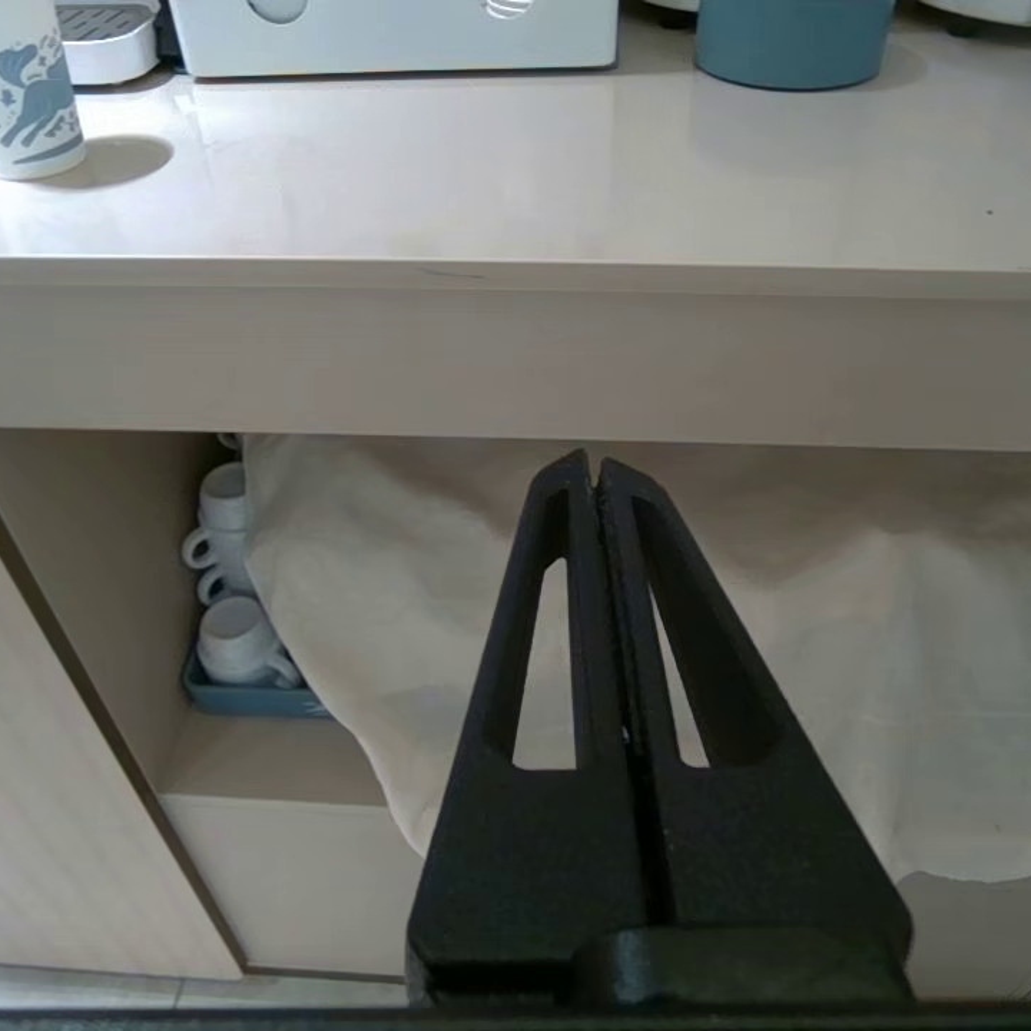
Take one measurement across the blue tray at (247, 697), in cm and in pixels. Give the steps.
Physical size ~ 12.1 cm
Opposite edges: (182, 675), (308, 718)
Size in pixels = sqrt((308 - 182)**2 + (718 - 675)**2) = 133 px
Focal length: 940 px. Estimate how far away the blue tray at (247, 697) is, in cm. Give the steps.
Depth = focal length * physical size / size in pixels = 940 * 12.1 / 133 = 85.5 cm
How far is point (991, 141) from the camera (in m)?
0.523
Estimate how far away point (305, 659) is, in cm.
77.2
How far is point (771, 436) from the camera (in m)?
0.495
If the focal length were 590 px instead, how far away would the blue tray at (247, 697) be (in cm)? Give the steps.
Depth = focal length * physical size / size in pixels = 590 * 12.1 / 133 = 53.7 cm
